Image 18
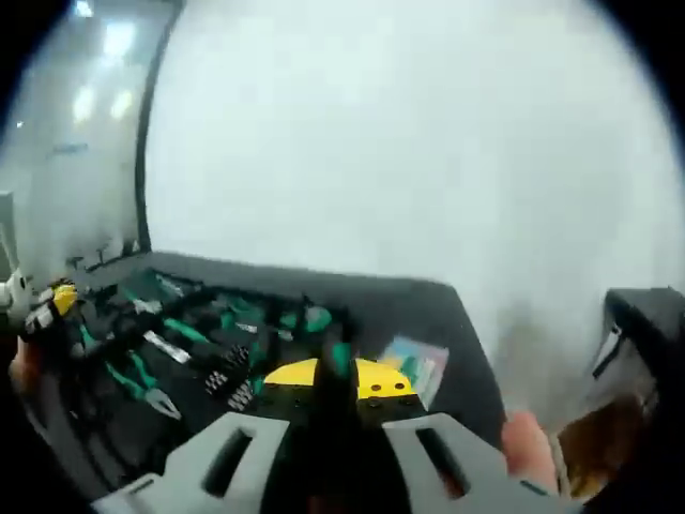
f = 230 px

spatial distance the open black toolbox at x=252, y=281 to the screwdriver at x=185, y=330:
23.0 cm
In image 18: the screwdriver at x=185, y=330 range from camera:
25.1 cm
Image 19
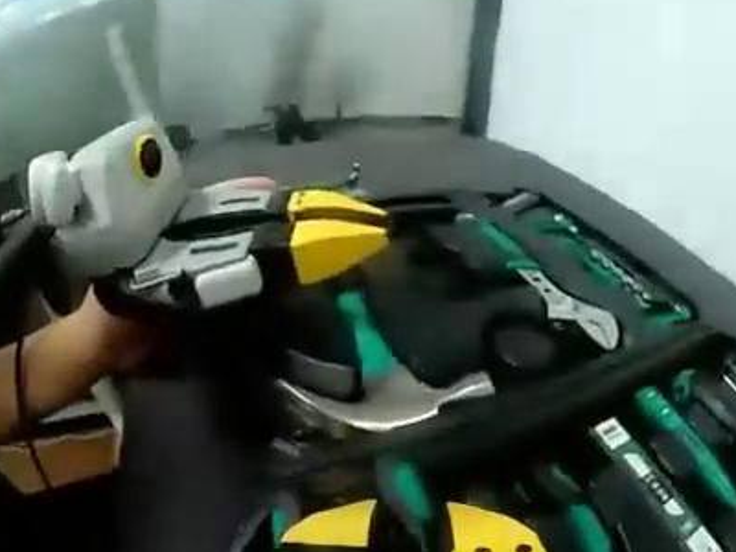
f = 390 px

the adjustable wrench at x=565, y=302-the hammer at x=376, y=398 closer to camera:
The hammer
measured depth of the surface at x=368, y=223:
20.8 cm
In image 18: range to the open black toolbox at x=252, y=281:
47.6 cm
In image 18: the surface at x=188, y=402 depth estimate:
14.1 cm
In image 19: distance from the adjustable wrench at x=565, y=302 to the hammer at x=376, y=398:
15.8 cm
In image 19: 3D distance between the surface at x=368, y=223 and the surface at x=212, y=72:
73.5 cm
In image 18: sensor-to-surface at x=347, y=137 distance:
48.1 cm
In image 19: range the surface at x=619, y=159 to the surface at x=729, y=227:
23.5 cm
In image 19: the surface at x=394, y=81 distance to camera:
84.1 cm
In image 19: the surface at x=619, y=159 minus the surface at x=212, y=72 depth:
-16.2 cm
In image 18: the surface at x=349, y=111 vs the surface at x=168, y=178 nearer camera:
The surface at x=349, y=111
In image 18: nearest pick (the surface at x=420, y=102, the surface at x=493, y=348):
The surface at x=420, y=102
